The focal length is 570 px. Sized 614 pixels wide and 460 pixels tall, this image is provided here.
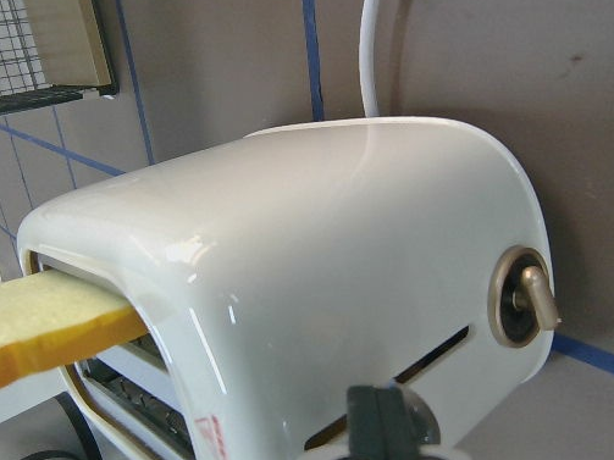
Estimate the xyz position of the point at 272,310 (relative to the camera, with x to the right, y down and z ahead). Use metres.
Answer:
(-0.010, 0.023, 0.161)

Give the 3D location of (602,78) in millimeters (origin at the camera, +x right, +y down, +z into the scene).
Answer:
(111, -57, 206)

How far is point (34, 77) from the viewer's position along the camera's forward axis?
630 mm

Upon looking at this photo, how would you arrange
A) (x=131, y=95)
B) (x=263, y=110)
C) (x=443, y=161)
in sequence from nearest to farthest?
(x=443, y=161)
(x=263, y=110)
(x=131, y=95)

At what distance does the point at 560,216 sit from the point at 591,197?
0.017m

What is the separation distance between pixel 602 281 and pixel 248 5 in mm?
255

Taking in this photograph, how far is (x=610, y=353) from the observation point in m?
0.241

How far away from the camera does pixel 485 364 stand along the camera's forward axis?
20.9 centimetres

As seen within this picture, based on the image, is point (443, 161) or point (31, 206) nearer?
point (443, 161)

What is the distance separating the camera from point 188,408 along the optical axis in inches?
7.13

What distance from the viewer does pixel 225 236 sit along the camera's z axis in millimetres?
171

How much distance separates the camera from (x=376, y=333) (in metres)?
0.175

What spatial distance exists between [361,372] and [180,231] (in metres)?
0.070

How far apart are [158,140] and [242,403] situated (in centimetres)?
38.9

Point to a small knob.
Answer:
[526, 298]

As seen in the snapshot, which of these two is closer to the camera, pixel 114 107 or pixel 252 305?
pixel 252 305

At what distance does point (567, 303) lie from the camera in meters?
0.250

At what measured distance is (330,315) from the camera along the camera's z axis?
168mm
